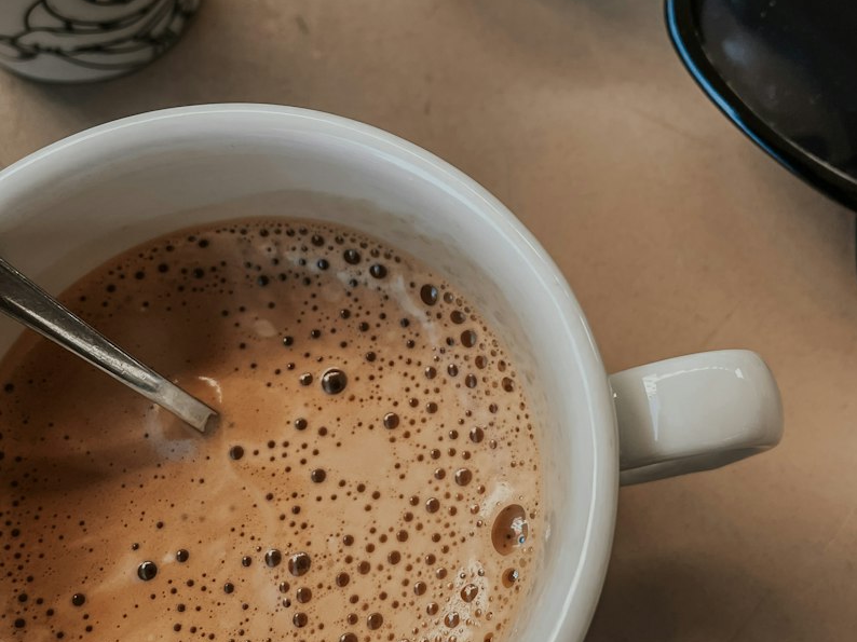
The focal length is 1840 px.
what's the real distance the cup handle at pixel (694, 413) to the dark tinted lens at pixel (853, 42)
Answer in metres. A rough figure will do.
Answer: Looks like 0.09 metres.
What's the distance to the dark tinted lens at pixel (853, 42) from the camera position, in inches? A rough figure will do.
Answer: Somewhere near 12 inches.
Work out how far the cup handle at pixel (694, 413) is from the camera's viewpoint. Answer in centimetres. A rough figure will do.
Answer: It's roughly 23 centimetres from the lens.
